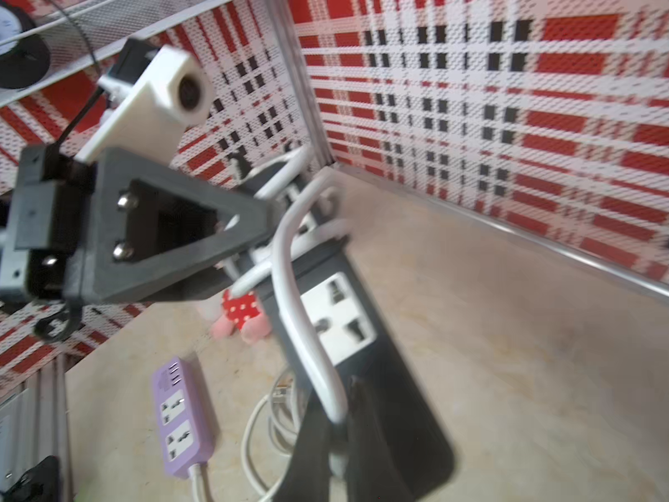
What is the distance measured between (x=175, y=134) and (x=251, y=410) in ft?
1.202

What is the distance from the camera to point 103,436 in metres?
0.448

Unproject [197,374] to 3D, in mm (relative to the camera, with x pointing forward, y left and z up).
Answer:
(471, 227, -190)

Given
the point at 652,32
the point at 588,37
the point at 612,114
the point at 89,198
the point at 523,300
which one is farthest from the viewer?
the point at 523,300

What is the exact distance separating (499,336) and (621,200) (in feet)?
0.785

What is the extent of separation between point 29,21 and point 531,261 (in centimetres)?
75.0

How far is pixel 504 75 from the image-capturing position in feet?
1.254

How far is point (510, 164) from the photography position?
46.1cm

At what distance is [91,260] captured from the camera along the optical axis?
12.1cm

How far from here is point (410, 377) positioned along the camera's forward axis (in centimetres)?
12.6

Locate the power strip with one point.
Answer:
(388, 391)

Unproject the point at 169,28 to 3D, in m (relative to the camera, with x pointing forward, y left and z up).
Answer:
(0.496, 0.294, 0.369)

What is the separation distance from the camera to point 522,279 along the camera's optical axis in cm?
42.5

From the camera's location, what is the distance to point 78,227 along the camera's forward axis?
12.6 centimetres

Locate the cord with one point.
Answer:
[301, 313]

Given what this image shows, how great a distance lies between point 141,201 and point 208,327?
450mm

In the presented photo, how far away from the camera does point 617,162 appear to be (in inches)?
13.97

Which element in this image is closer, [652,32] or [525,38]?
[652,32]

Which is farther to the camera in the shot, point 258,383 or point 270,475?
point 258,383
